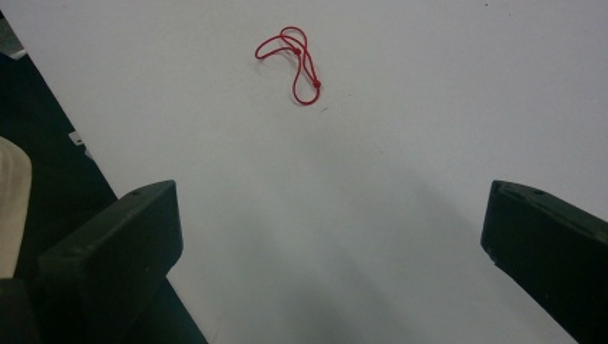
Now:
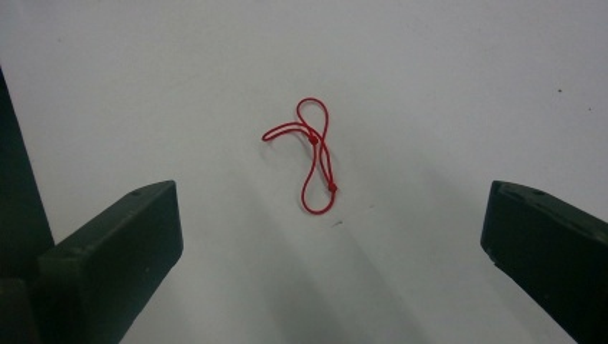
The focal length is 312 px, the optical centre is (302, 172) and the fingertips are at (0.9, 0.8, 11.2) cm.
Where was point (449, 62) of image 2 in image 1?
out of view
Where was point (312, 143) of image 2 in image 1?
[296, 54]
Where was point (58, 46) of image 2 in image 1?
[63, 11]
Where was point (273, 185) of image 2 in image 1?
[268, 89]
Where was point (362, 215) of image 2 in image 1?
[342, 101]
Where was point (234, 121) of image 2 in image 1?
[229, 49]
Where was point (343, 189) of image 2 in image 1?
[325, 86]
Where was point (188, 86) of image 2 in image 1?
[186, 29]
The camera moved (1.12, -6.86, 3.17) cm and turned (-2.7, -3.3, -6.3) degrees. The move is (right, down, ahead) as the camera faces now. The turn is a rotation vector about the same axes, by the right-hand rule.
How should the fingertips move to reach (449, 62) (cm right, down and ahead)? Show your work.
Same point in image 1: out of view, so can't triangulate
Estimated depth ≈ 18.9 cm
Right of the camera ≈ 9.0 cm
Down from the camera ≈ -6.8 cm
From the fingertips = (right, down, depth) − fingertips = (9.0, -6.8, 18.9) − (0.9, 0.8, 11.2) = (8.1, -7.6, 7.7) cm
Between the fingers? no
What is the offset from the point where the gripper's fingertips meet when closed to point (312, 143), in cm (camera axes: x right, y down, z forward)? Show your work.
Same point in image 1: (296, 54)
Lens distortion: small
Corrected for the turn = (296, 54) rotated by (2.7, 3.3, 6.3) degrees = (328, 38)
Disparity in y = 38 − 143 = -105 px
Pixels from centre = 38 − 172 = -134 px
Depth = (focal length × move down − pixels from centre × move ahead) ÷ disparity = (312 × (-6.86) − (-134) × 3.17) ÷ (-105) = (-2140.32 − (-424.78)) ÷ (-105) = -1715.54 ÷ (-105) = 16.3 cm
Right of the camera = (x − centre x) × depth ÷ focal length = (312 − 302) × 16.3 ÷ 312 = 0.5 cm
Down from the camera = (y − centre y) × depth ÷ focal length = (143 − 172) × 16.3 ÷ 312 = -1.5 cm
From the fingertips = (right, down, depth) − fingertips = (0.5, -1.5, 16.3) − (0.9, 0.8, 11.2) = (-0.4, -2.3, 5.1) cm
Between the fingers? no
